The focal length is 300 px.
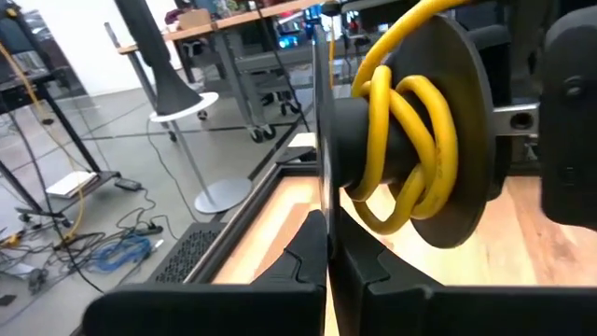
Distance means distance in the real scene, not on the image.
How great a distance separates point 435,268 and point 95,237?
2.182m

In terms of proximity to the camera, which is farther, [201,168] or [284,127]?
[284,127]

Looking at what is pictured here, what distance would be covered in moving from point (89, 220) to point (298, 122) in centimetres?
182.1

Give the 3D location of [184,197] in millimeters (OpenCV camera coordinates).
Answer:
(-822, 186, 2122)

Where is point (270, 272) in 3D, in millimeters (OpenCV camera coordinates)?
(-6, 21, 63)

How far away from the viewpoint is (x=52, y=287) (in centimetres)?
162.3

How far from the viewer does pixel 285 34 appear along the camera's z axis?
2476 mm

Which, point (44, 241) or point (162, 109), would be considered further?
point (44, 241)

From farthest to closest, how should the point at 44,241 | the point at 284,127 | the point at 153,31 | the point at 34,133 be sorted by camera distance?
the point at 34,133, the point at 284,127, the point at 44,241, the point at 153,31

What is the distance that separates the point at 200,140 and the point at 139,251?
1558 millimetres

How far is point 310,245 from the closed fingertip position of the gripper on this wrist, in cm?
3.6

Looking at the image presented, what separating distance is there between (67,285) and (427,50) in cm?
209.6

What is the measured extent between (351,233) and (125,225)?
2.263 metres

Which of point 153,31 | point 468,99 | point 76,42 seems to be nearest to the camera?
point 468,99

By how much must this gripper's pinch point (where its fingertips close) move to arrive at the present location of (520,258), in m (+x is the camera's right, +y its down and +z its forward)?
(0.223, 0.074, 0.208)

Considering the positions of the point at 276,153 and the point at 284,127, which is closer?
the point at 276,153

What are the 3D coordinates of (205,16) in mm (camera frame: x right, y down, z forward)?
(-716, -1162, 2255)

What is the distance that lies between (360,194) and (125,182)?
275.0cm

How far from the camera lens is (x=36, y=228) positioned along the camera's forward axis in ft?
7.136

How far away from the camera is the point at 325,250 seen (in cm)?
7.3

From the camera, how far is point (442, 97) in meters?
0.102

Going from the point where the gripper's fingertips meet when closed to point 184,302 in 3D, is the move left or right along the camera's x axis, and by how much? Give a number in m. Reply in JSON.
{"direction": "left", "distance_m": 0.023}

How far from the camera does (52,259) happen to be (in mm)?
1835

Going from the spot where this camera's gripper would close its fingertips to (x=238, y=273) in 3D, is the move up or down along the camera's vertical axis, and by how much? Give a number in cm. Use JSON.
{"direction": "down", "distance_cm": 11.5}

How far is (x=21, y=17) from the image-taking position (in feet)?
6.121

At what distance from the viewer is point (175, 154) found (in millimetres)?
2854

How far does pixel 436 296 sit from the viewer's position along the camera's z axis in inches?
1.45
